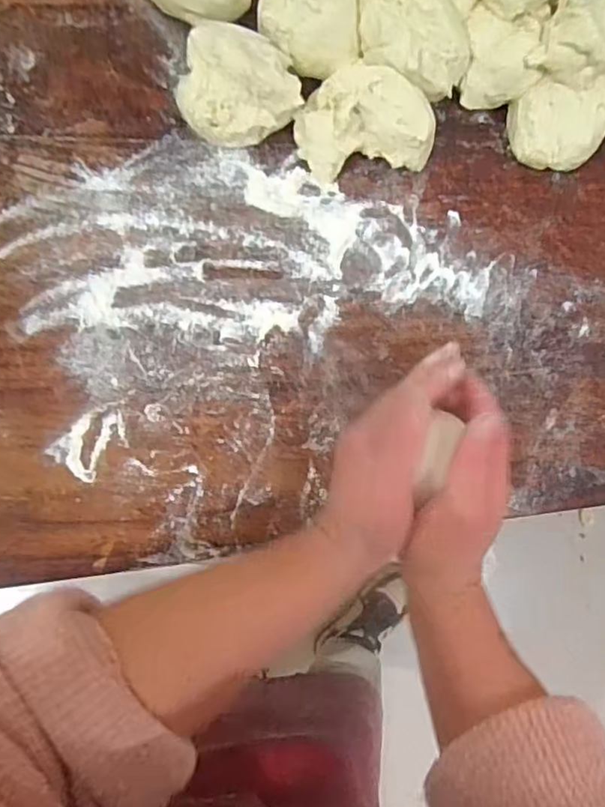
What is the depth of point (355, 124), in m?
0.381
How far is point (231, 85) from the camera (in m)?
0.355
